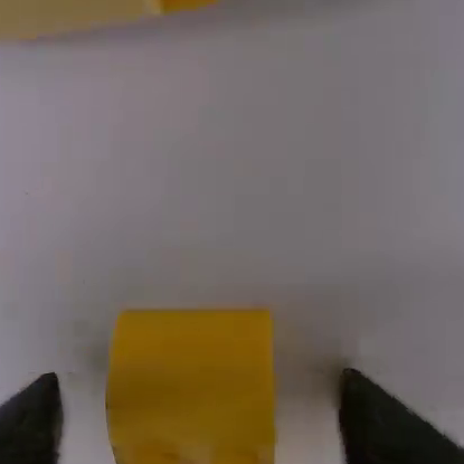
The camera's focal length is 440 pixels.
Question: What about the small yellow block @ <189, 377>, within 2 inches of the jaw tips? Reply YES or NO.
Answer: YES.

